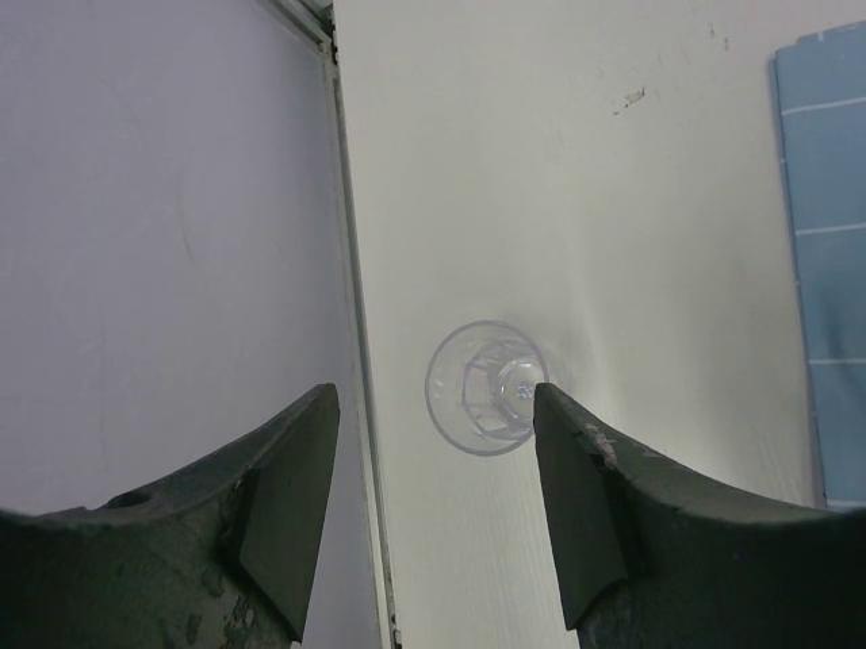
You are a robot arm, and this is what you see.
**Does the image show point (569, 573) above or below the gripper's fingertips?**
below

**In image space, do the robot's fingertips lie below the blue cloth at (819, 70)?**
yes

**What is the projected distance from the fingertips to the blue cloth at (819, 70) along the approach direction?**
about 0.265 m

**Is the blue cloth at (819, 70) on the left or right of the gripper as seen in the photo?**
right

